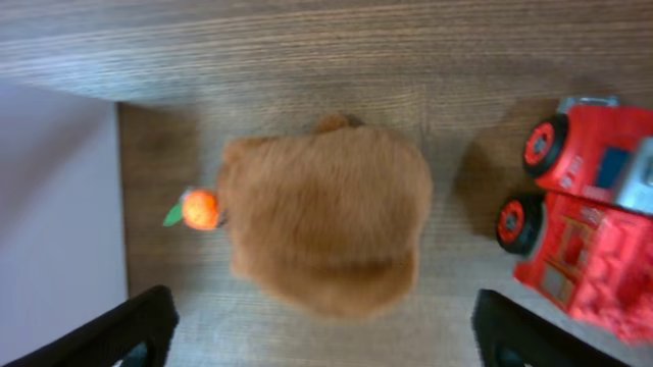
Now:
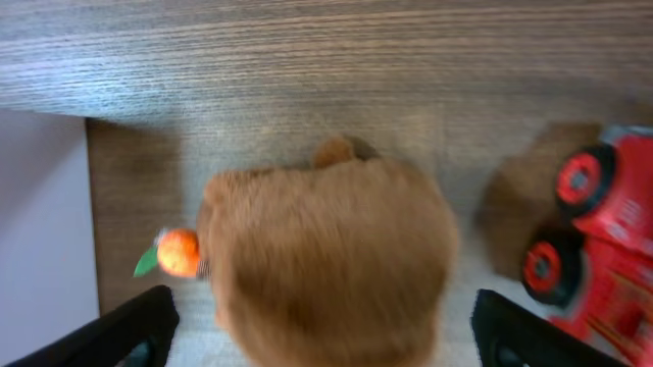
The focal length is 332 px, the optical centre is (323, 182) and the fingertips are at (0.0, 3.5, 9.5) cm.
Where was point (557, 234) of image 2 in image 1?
[524, 194]
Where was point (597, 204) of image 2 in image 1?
[554, 163]
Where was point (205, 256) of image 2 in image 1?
[224, 207]
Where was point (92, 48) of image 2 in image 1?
[122, 41]
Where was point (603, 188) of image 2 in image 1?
[558, 149]
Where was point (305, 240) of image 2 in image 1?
[306, 181]
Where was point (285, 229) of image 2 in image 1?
[290, 176]
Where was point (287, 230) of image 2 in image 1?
[292, 177]
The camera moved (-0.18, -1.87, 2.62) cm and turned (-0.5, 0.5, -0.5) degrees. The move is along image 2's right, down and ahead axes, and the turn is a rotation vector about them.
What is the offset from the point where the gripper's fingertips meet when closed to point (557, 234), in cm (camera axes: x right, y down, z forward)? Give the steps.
Match in image 1: (524, 194)
Lens distortion: small
With the camera's turn undone = (524, 194) rotated by (0.5, -0.5, 0.5) degrees = (520, 193)
Shift in y = 193 − 234 = -41 px
Pixels from centre = 193 − 182 = 11 px
Depth = (focal length × move down − pixels from centre × move ahead) / shift = (332 × (-1.87) − 11 × 2.62) / (-41) = (-620.84 − 28.82) / (-41) = -649.66 / (-41) = 15.8 cm
Right of the camera = (x − centre x) × depth / focal length = (557 − 323) × 15.8 / 332 = 11.1 cm
Down from the camera = (y − centre y) × depth / focal length = (234 − 182) × 15.8 / 332 = 2.5 cm
Offset = (right, down, depth) − fingertips = (11.1, 2.5, 15.8) − (0.0, 3.5, 9.5) = (11.1, -1.0, 6.3) cm
Between the fingers? no
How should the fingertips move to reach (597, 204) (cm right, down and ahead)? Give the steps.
Match in image 1: (554, 163)
Lens distortion: small
With the camera's turn undone = (554, 163) rotated by (0.5, -0.5, 0.5) degrees = (550, 162)
Shift in x = 550 − 597 = -47 px
Pixels from centre = 550 − 323 = 227 px
Depth = (focal length × move right − pixels from centre × move ahead) / shift = (332 × (-0.18) − 227 × 2.62) / (-47) = (-59.76 − 594.74) / (-47) = -654.5 / (-47) = 13.9 cm
Right of the camera = (x − centre x) × depth / focal length = (597 − 323) × 13.9 / 332 = 11.5 cm
Down from the camera = (y − centre y) × depth / focal length = (204 − 182) × 13.9 / 332 = 0.9 cm
Offset = (right, down, depth) − fingertips = (11.5, 0.9, 13.9) − (0.0, 3.5, 9.5) = (11.5, -2.6, 4.4) cm
Between the fingers? no
